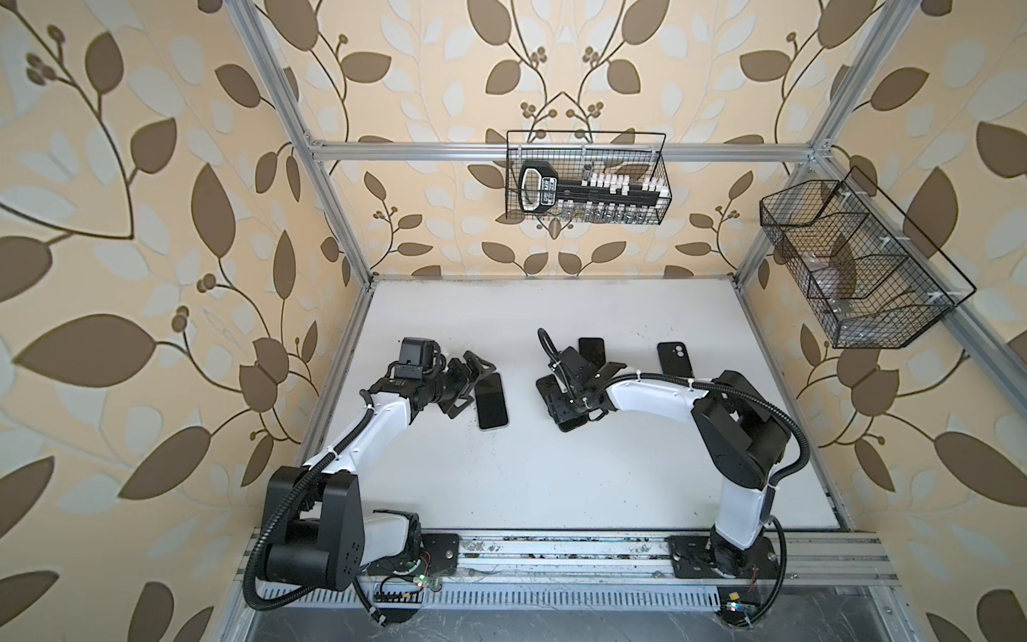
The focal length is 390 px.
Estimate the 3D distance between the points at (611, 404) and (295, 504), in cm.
47.2
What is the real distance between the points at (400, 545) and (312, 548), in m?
0.24
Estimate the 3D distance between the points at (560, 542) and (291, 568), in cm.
50.4
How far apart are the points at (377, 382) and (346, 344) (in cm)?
56.9
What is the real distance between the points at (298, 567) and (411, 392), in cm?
25.6
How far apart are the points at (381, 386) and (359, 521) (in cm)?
22.2
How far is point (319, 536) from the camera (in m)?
0.41
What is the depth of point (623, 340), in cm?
107.3
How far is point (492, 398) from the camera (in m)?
0.97
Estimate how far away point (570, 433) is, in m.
0.91
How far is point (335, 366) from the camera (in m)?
1.09
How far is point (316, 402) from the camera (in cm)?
101.6
